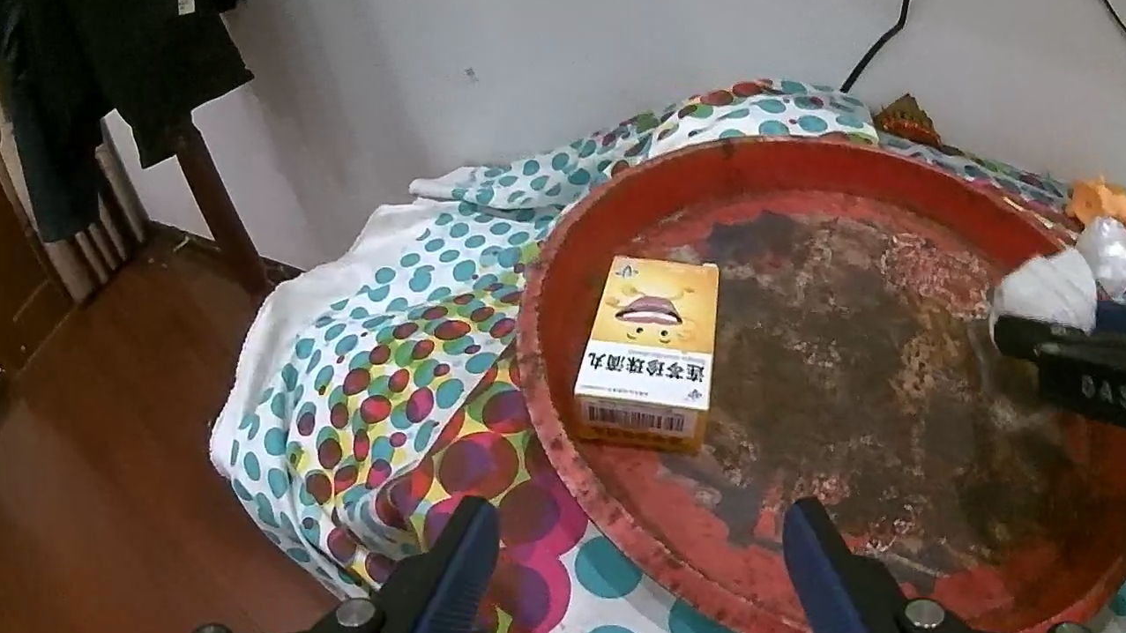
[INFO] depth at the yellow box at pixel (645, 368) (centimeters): 20.7
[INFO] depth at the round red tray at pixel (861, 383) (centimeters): 24.0
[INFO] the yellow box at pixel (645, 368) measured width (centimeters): 5.0
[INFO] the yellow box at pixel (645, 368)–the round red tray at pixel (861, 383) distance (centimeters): 10.7
